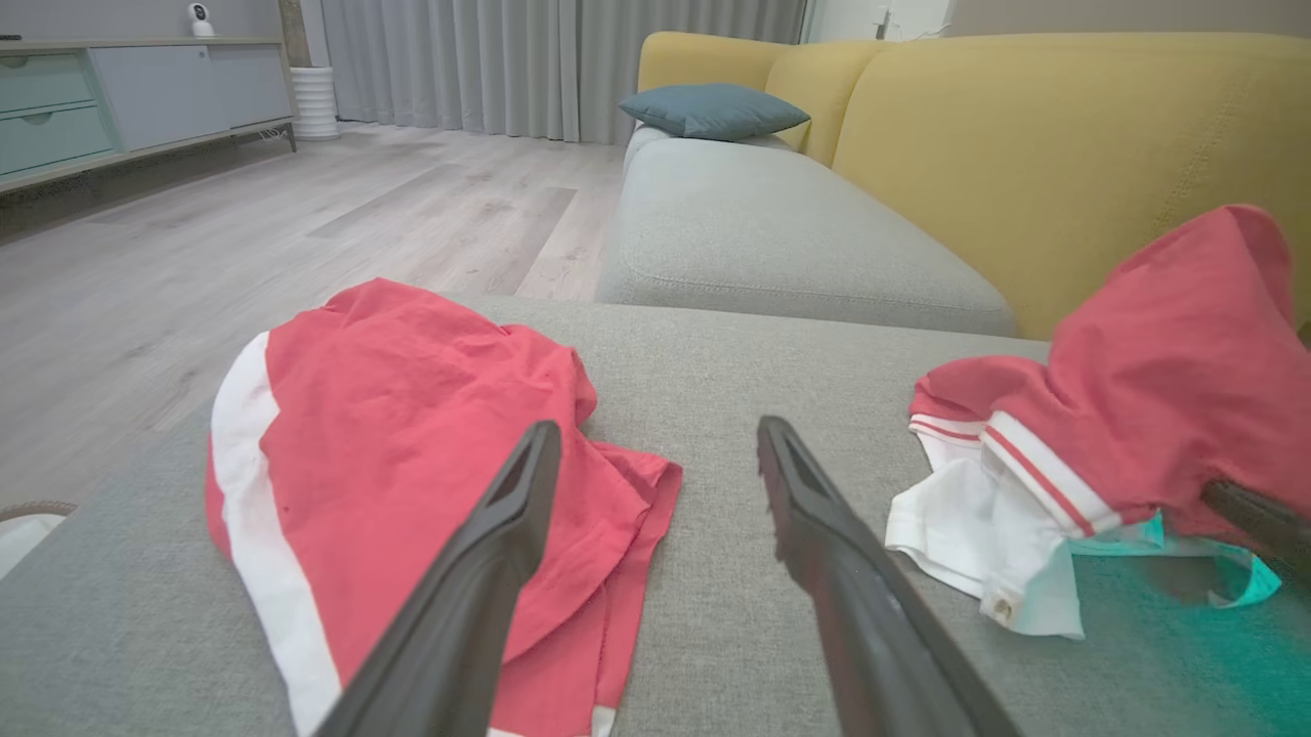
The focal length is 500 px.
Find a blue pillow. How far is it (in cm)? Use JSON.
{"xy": [712, 106], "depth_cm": 155.5}
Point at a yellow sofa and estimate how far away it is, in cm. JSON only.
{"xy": [1024, 133], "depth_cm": 72.6}
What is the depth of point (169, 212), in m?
1.60
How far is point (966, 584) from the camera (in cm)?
21.8
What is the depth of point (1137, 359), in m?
0.20
